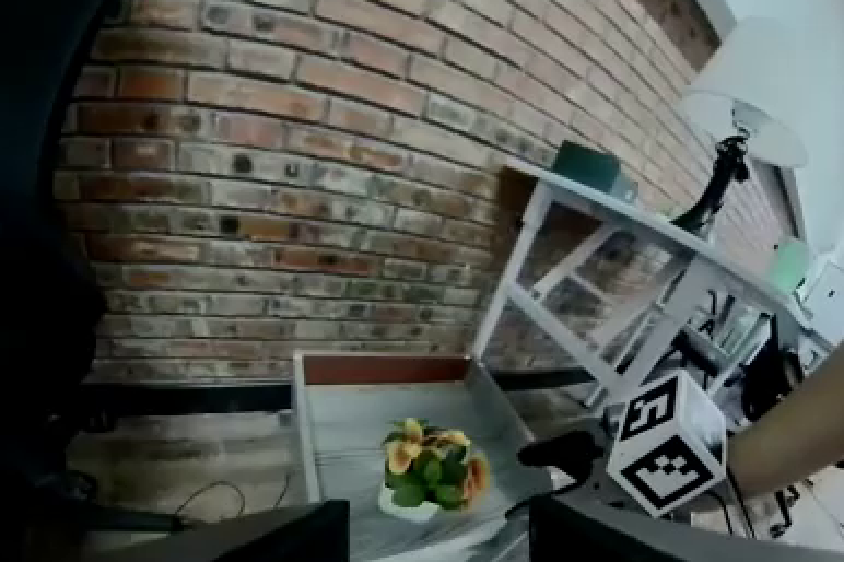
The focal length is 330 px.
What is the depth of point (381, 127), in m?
0.57
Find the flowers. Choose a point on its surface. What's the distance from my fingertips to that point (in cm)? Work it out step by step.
Where the fingertips would meet: pixel (469, 484), depth: about 11.0 cm
Flowers: pixel (431, 464), depth: about 29.6 cm
Forward = object depth - fingertip depth = 29.6 - 11.0 = 18.6 cm
Right of the fingertips: about -2.2 cm
Down from the fingertips: about 7.0 cm
Distance = sqrt(forward^2 + right^2 + down^2) = sqrt(18.6^2 + (-2.2)^2 + 7.0^2) = 20.0 cm
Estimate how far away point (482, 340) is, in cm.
81.9
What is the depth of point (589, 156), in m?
0.62
